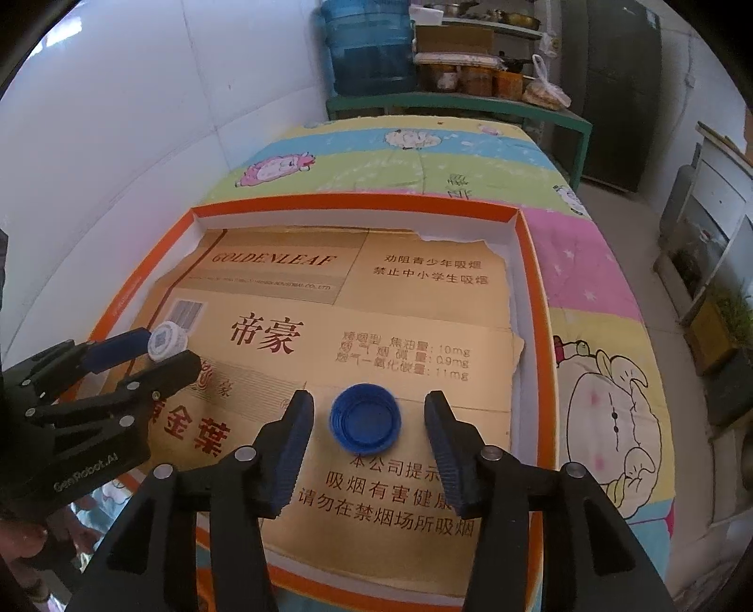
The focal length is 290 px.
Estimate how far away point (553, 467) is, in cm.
8.0
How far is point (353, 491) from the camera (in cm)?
11.2
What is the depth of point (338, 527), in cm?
10.2
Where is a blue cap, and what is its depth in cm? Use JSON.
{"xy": [364, 417], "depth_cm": 12.5}
